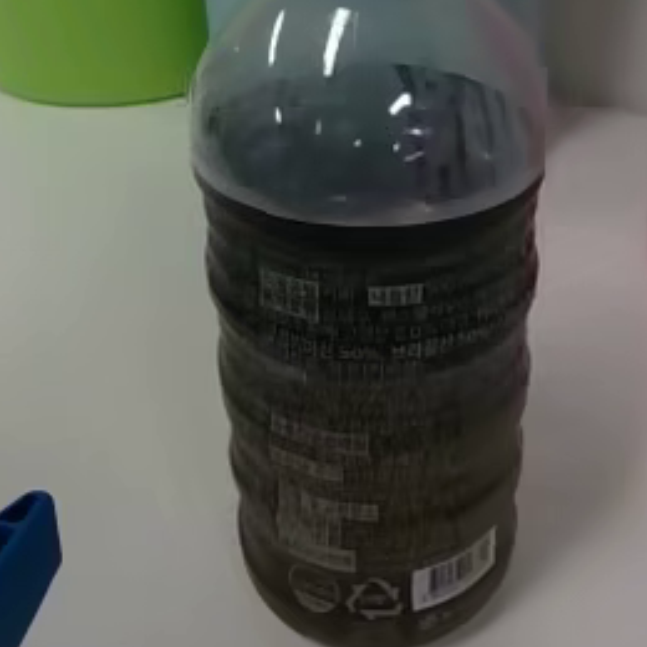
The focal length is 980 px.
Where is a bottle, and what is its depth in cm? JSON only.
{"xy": [369, 162], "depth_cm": 16.5}
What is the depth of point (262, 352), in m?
0.185
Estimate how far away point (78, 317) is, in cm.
34.1
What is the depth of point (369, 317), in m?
0.174
